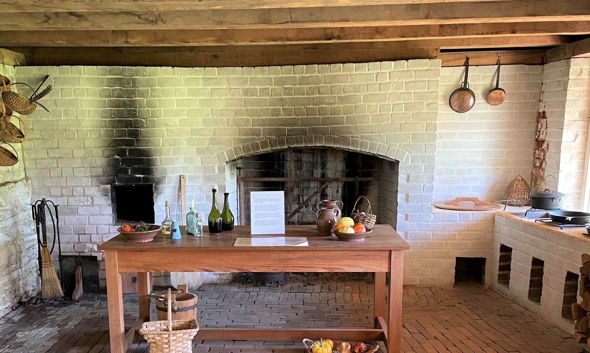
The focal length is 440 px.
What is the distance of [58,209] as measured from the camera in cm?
489

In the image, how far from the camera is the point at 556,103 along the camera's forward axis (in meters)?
5.04

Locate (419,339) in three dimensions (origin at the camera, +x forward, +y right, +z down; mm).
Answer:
(3771, 1061, 1401)

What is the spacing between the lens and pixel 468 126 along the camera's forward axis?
5.39m

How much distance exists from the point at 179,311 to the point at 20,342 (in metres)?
1.58

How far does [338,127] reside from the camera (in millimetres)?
4961

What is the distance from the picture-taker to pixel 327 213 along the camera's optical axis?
11.7ft

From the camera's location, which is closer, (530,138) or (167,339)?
(167,339)

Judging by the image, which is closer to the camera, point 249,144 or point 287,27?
point 287,27

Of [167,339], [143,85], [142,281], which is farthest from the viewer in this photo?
[143,85]

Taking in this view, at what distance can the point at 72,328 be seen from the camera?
156 inches

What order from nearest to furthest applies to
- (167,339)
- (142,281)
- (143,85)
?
(167,339) → (142,281) → (143,85)

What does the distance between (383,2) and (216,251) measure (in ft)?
6.65

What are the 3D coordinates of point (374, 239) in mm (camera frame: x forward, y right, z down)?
(3349, 601, 481)

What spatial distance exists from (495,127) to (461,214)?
1.17 metres

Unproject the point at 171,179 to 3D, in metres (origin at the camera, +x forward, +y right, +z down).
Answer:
(4.95, -1.41, 0.04)

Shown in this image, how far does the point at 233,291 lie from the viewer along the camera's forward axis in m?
4.98

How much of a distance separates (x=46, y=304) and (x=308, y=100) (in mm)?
3595

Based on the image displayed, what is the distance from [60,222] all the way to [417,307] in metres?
4.06

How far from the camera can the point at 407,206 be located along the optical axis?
5059 mm

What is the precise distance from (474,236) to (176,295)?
340cm

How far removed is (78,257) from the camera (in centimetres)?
496

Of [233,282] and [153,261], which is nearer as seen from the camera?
[153,261]
